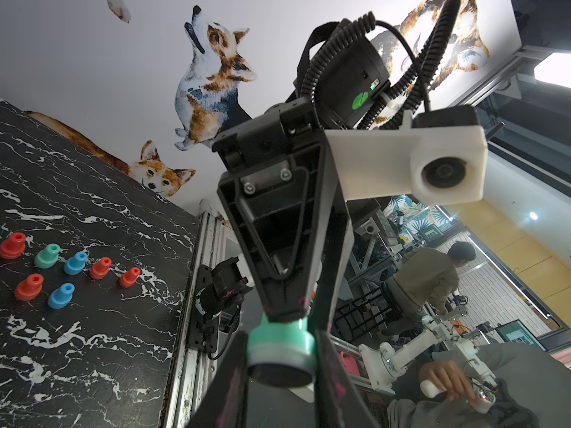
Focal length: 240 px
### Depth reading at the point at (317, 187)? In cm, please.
11.8 centimetres

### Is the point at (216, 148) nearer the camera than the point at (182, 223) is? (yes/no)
yes

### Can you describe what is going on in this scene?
A robot gripper holds a green piece above the edge of a dark, white-veined surface where several small red, blue and green pieces are laid out. Behind it is a pale wall decorated with dogs, and other equipment fills the room. On the right, someone's hand rests near a white device.

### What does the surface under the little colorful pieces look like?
Black marble with white veins

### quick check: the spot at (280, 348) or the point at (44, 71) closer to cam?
the spot at (280, 348)

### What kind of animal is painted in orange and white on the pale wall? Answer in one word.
Dog

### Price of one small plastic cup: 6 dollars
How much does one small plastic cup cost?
One small plastic cup costs 6 dollars.

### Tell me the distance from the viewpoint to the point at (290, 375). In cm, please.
8.1 centimetres

